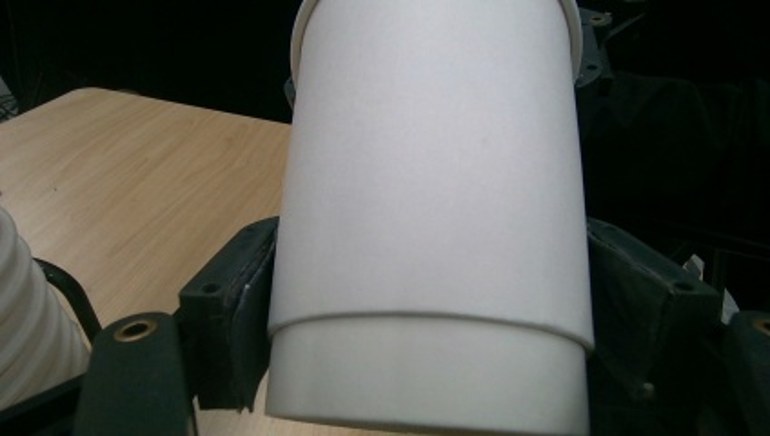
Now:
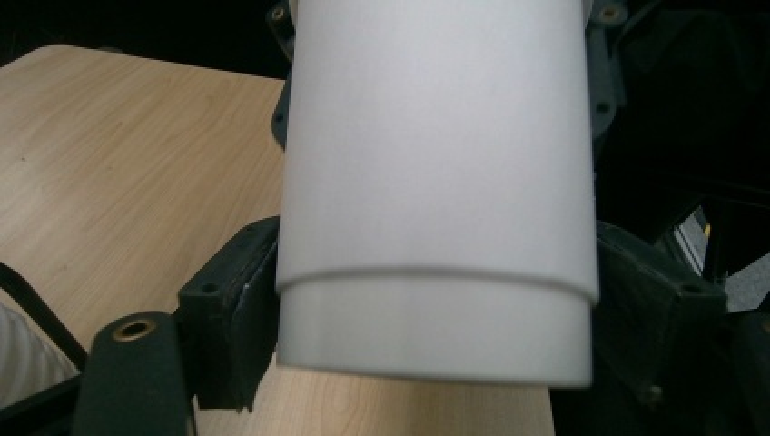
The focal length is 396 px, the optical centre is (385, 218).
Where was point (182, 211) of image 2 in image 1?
[200, 242]
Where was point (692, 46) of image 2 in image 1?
[665, 109]
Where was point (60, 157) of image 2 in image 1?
[89, 188]
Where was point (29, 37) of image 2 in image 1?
[55, 79]
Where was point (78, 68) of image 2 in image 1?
[109, 109]
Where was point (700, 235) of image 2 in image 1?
hidden
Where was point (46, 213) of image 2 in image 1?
[74, 239]
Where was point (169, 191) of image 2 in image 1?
[189, 223]
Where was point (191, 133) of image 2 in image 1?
[211, 171]
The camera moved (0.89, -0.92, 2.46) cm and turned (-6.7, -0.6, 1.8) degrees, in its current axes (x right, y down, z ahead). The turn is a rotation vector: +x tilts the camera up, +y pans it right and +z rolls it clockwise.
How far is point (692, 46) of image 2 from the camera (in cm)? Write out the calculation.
Same point in image 1: (665, 109)
Lens distortion: small
Without the rotation = (665, 109) rotated by (6.7, 0.6, -1.8) degrees = (679, 47)
Disparity in x = 679 − 692 = -13 px
Pixels from centre = 679 − 385 = 294 px
Depth = (focal length × move right − pixels from centre × move ahead) ÷ disparity = (396 × 0.89 − 294 × 2.46) ÷ (-13) = (352.44 − 723.24) ÷ (-13) = -370.8 ÷ (-13) = 28.5 cm
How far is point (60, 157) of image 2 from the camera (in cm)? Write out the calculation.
Same point in image 1: (89, 188)
Lens distortion: small
Without the rotation = (89, 188) rotated by (6.7, 0.6, -1.8) degrees = (90, 151)
Disparity in x = 90 − 60 = 30 px
Pixels from centre = 90 − 385 = -295 px
Depth = (focal length × move right − pixels from centre × move ahead) ÷ disparity = (396 × 0.89 − (-295) × 2.46) ÷ 30 = (352.44 − (-725.7)) ÷ 30 = 1078.14 ÷ 30 = 35.9 cm
